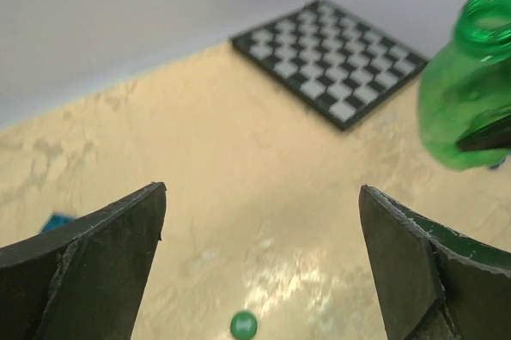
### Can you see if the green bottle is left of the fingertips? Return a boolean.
false

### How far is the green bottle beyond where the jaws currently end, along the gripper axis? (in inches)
approximately 2.2 inches

